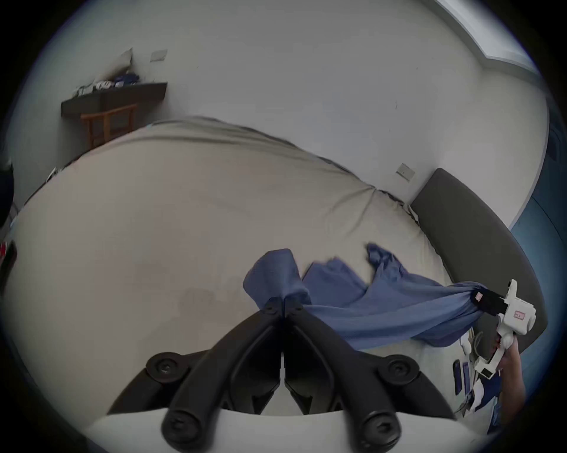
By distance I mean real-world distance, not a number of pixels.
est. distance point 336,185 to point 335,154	43 cm
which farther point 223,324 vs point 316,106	point 316,106
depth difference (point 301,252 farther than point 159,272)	16 cm
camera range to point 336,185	81 cm
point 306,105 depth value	89 cm
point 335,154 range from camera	109 cm
